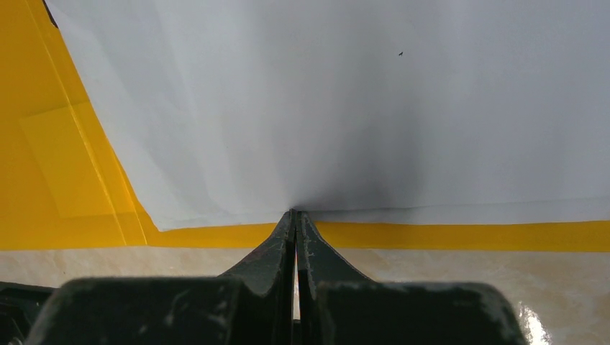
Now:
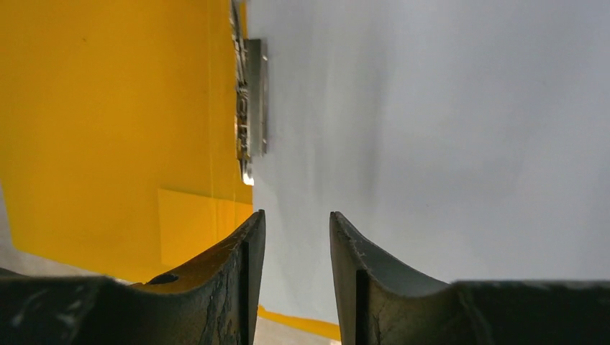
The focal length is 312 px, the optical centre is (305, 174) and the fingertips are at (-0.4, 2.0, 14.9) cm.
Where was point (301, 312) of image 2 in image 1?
[204, 217]
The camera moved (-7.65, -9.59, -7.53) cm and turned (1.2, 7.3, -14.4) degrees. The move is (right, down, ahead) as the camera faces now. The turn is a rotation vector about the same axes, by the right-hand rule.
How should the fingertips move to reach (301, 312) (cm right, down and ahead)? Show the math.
Same point in image 1: (204, 217)
Lens distortion: small
Corrected for the turn = (204, 217) rotated by (-1.2, -7.3, 14.4) degrees = (149, 193)
Disparity in x = 149 − 301 = -152 px
Pixels from centre = 149 − 305 = -156 px
Depth = (focal length × move right − pixels from centre × move ahead) ÷ disparity = (312 × (-7.65) − (-156) × (-7.53)) ÷ (-152) = (-2386.8 − 1174.68) ÷ (-152) = -3561.48 ÷ (-152) = 23.4 cm
Right of the camera = (x − centre x) × depth ÷ focal length = (301 − 305) × 23.4 ÷ 312 = -0.3 cm
Down from the camera = (y − centre y) × depth ÷ focal length = (312 − 174) × 23.4 ÷ 312 = 10.3 cm
From the fingertips = (right, down, depth) − fingertips = (-0.3, 10.3, 23.4) − (-0.4, 2.0, 14.9) = (0.1, 8.3, 8.5) cm
Between the fingers? no
